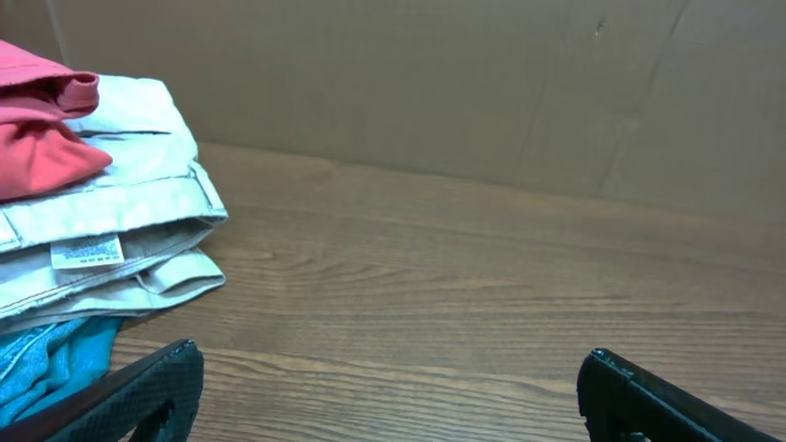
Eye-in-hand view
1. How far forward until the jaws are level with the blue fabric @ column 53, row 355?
11.0 cm from the fingertips.
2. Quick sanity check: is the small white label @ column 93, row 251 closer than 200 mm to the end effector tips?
No
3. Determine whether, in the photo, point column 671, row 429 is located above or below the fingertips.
In the photo, point column 671, row 429 is below the fingertips.
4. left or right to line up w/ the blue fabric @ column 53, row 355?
From what I can see, left.
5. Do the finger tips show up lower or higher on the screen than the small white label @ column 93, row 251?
The finger tips are lower in the image.
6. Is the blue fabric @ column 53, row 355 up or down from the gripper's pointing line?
For pointing at the blue fabric @ column 53, row 355, the required vertical shift in the gripper's frame is down.
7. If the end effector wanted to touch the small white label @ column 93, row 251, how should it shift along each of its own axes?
You'd move 19.4 cm left, 5.7 cm down and 15.0 cm forward.
